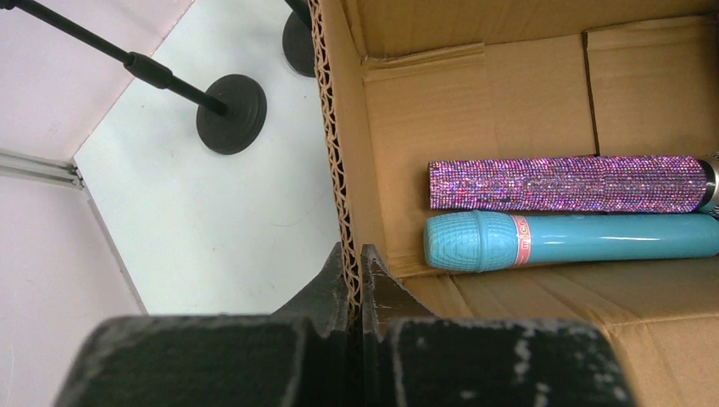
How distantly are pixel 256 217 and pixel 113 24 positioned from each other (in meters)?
0.378

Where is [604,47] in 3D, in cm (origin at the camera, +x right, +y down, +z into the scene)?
(19.3, -12.4, 28.7)

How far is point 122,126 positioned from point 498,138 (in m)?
0.582

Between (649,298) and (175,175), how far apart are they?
54.4 centimetres

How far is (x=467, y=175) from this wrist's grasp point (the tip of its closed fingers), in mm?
152

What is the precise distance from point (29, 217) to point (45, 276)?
0.114 metres

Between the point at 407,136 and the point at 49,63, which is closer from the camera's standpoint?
the point at 407,136

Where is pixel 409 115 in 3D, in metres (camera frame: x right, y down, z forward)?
(0.038, -0.072, 0.298)

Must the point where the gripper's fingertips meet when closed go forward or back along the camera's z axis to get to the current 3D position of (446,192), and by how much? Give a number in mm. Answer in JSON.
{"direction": "forward", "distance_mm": 123}

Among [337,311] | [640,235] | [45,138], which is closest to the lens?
[337,311]

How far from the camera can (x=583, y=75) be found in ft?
0.952

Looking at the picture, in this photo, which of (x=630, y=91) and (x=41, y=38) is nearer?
(x=630, y=91)

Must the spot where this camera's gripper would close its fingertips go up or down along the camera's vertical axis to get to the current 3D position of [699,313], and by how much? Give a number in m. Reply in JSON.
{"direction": "down", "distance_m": 0.032}

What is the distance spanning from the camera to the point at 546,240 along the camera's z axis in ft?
0.836

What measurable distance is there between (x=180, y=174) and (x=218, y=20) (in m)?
0.235

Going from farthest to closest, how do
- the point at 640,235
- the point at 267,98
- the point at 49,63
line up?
the point at 49,63, the point at 267,98, the point at 640,235

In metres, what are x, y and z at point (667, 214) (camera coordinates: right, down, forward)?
(0.223, 0.007, 0.264)

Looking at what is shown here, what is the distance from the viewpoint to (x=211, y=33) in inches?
21.24

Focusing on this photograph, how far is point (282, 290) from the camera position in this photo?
0.431 m

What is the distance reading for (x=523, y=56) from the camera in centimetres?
29.4

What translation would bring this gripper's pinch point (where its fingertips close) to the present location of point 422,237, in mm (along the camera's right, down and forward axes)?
(50, 8, 141)

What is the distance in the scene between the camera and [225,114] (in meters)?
0.482

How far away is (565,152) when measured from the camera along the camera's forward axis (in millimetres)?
289

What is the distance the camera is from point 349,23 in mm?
250

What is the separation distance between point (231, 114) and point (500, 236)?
37.9 cm

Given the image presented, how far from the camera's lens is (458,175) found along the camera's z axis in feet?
0.896

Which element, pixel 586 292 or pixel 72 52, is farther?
pixel 72 52
